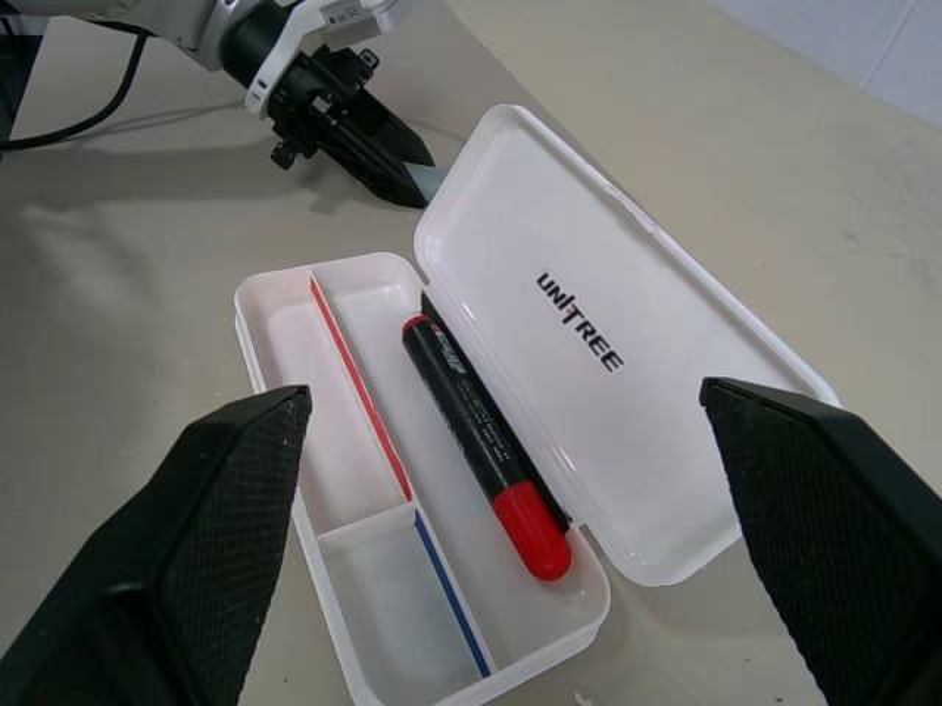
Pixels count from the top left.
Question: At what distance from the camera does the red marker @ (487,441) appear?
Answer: ~219 mm

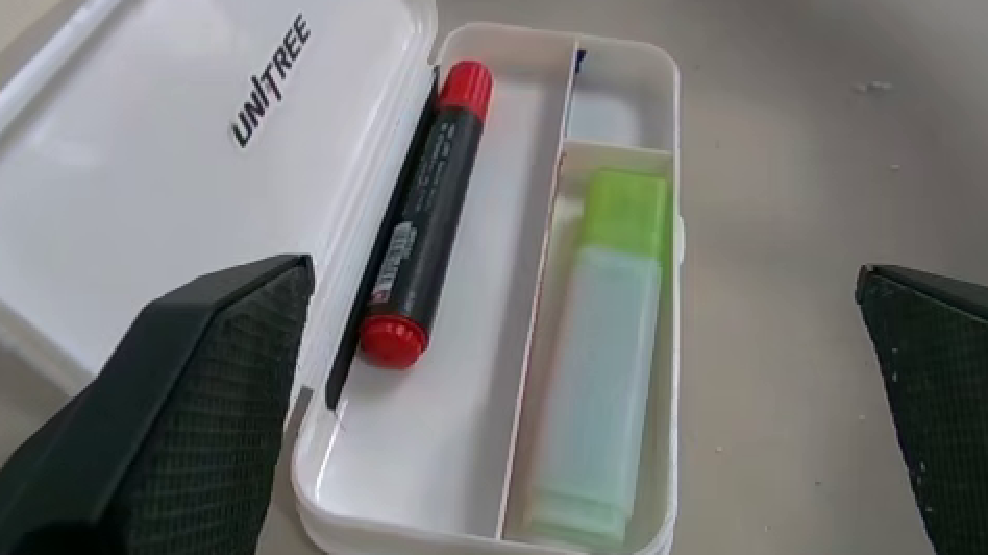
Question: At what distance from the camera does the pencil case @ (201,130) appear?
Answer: ~182 mm

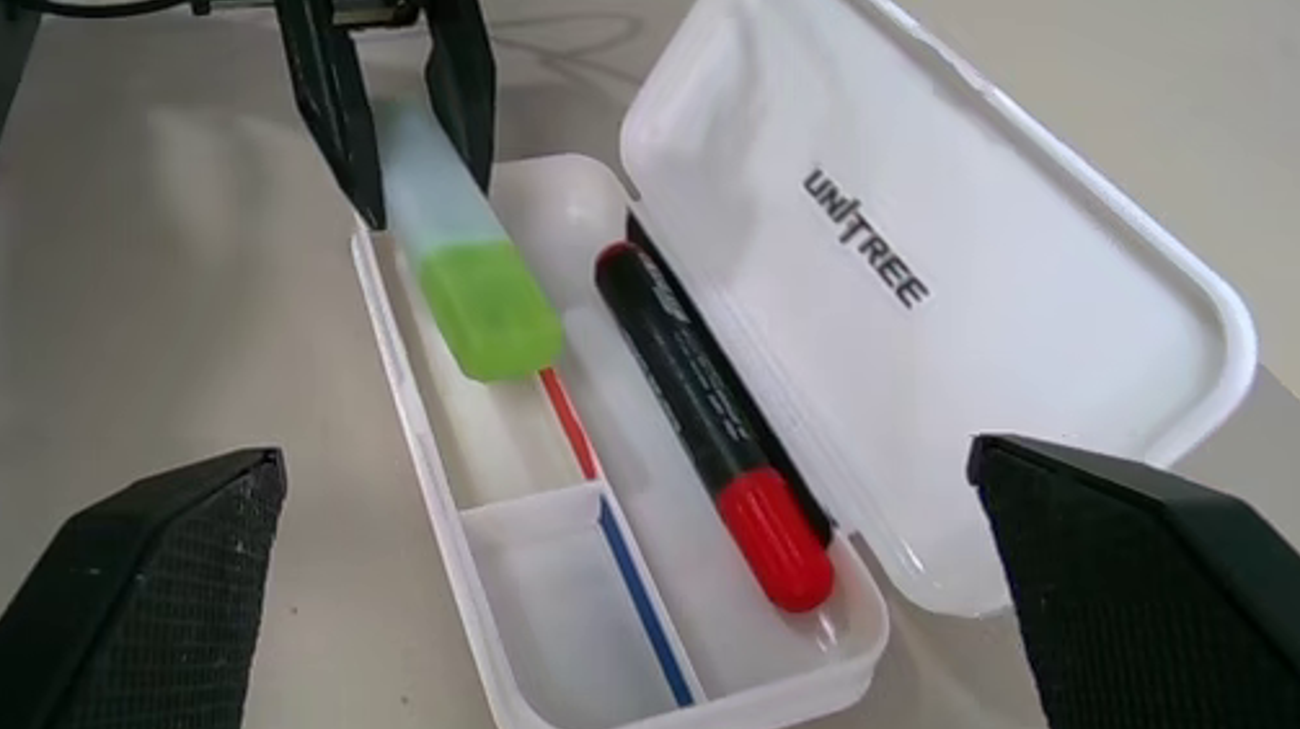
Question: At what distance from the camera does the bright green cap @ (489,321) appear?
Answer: ~260 mm

